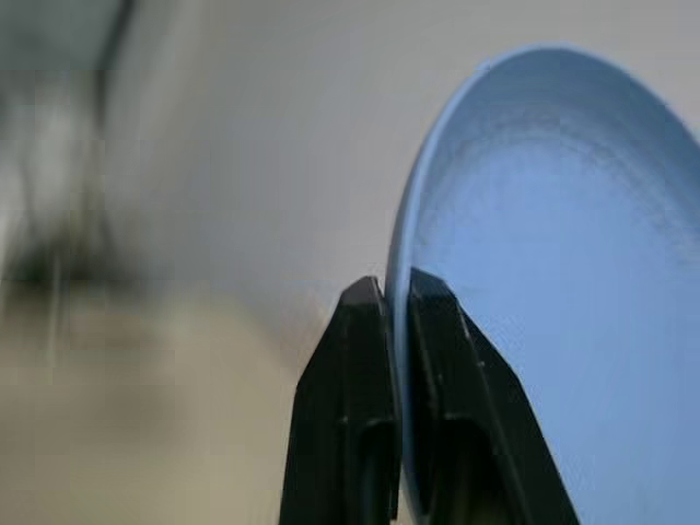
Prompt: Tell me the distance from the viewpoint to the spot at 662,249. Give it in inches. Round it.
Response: That's 7 inches.

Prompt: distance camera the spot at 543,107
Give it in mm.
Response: I'd say 137 millimeters.

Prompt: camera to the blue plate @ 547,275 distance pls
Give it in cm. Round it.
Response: 14 centimeters or so.

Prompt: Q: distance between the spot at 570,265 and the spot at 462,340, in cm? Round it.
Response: Best guess: 10 centimeters.

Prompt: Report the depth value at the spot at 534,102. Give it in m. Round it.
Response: Looks like 0.13 meters.

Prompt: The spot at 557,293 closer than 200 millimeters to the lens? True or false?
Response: True

